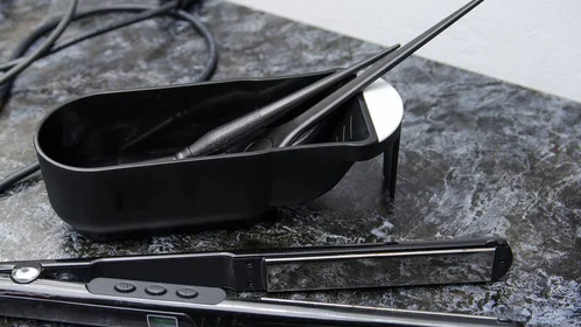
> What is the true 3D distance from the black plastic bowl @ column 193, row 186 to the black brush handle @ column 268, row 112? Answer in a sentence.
That's roughly 6.3 centimeters.
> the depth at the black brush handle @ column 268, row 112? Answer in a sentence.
That's 62.3 centimeters.
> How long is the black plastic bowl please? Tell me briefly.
Maybe 18.0 centimeters.
